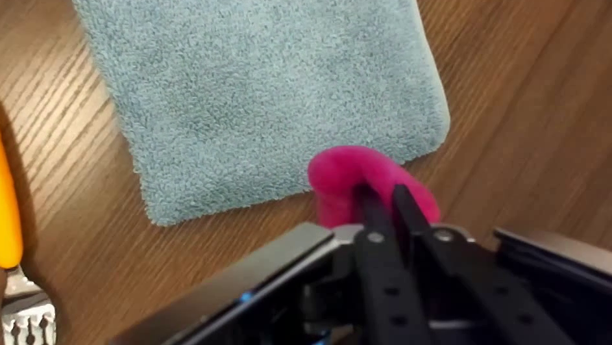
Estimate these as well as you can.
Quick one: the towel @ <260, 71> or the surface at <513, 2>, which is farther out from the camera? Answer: The surface at <513, 2>
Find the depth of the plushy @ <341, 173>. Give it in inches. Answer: 7.2 in
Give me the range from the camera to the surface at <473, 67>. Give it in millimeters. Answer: 285 mm
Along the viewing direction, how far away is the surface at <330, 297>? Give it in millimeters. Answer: 122 mm
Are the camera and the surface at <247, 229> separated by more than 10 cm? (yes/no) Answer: Yes
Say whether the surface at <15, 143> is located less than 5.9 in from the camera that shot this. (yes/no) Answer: No
